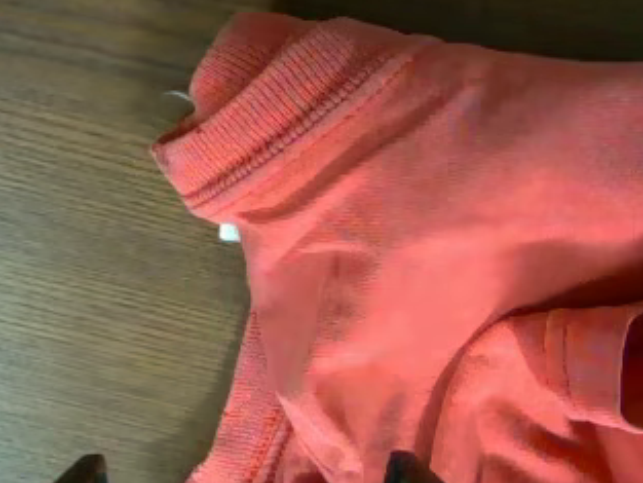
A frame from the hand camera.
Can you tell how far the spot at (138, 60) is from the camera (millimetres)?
162 millimetres
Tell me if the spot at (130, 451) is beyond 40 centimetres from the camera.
no
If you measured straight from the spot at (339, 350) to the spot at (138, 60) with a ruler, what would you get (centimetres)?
8.6 centimetres
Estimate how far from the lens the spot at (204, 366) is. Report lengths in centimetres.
19.4 centimetres
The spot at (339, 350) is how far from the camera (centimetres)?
15.9 centimetres
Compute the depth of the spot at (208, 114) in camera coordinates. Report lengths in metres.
0.144 metres
